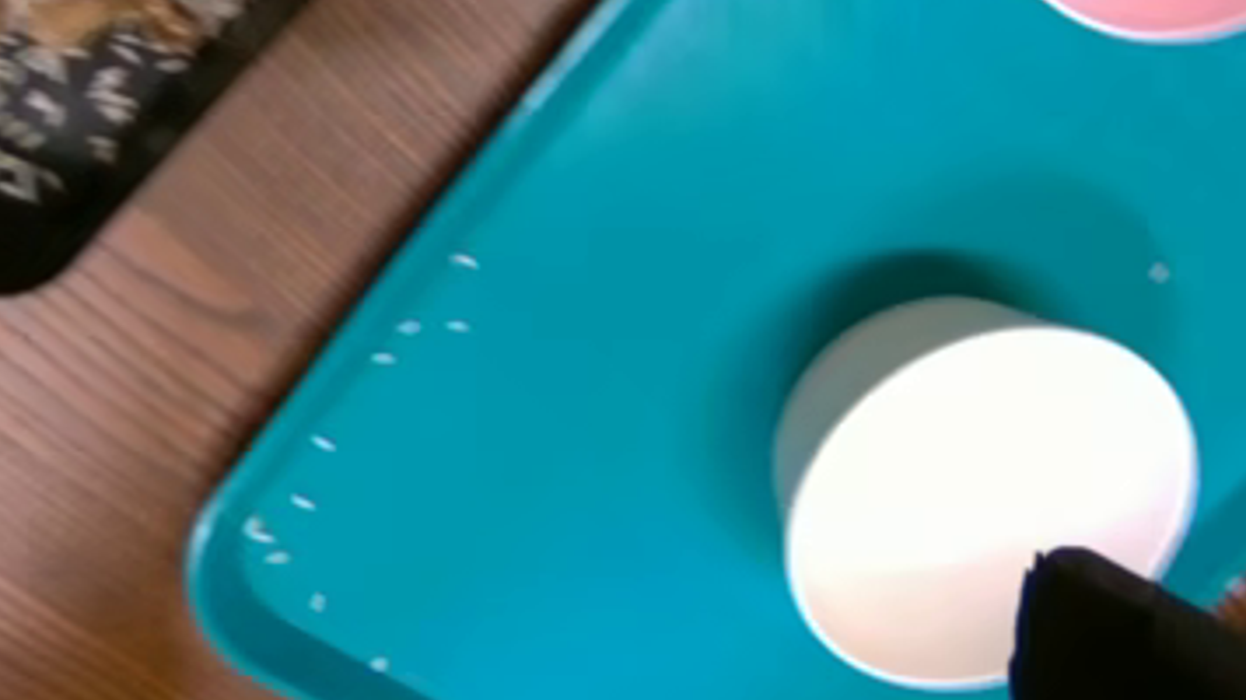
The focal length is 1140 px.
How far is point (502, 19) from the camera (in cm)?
30.7
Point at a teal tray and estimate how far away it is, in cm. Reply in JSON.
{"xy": [820, 134], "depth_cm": 32.5}
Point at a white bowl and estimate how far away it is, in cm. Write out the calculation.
Position in the image: (985, 432)
Edges: (795, 594), (1140, 360)
Apparent size = sqrt((1140 - 795)^2 + (594 - 360)^2) = 417 px
Physical size ≈ 11.6 cm
Distance from the camera = focal length * physical size / apparent size = 1140 * 11.6 / 417 = 31.7 cm
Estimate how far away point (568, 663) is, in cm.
37.9
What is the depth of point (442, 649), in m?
0.372
